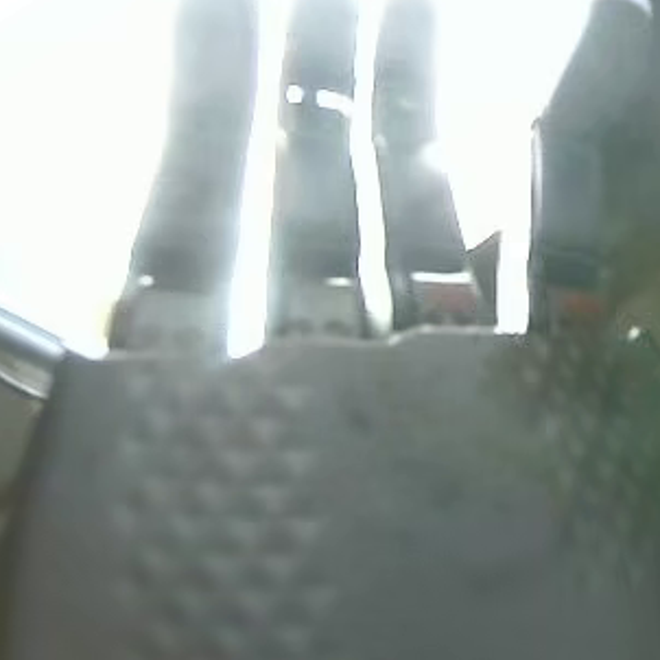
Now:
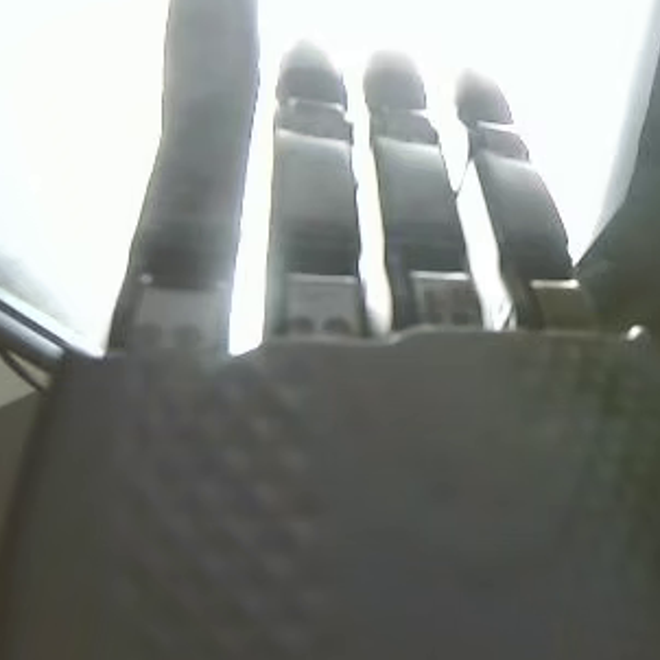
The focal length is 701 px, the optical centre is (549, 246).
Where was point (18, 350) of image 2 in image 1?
out of view
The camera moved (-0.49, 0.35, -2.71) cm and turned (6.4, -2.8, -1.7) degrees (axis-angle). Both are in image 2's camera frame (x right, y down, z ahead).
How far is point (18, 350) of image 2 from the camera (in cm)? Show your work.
Match in image 1: out of view, so can't triangulate
Depth by eye ≈ 38.9 cm
